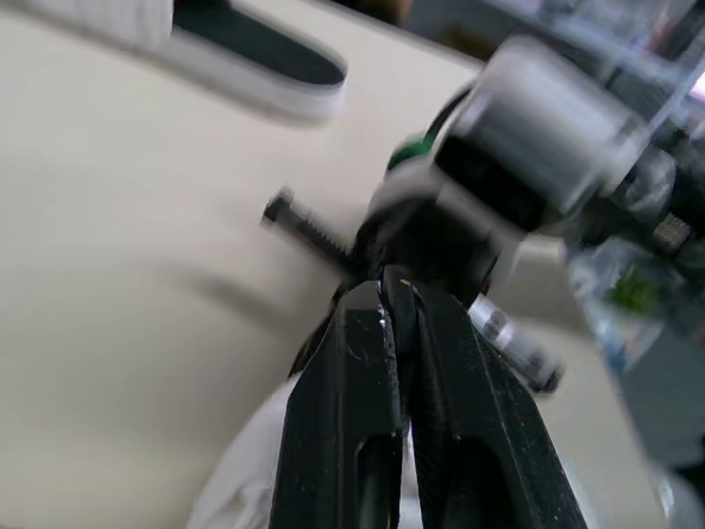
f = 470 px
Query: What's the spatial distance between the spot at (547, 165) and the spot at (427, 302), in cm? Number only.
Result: 6.2
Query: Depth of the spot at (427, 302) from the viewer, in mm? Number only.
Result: 80
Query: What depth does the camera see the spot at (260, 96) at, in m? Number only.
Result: 0.303
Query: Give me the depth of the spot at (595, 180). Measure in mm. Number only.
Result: 116
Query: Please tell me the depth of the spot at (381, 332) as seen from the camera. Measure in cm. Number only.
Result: 7.2
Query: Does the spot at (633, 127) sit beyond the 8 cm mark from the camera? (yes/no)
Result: Yes.
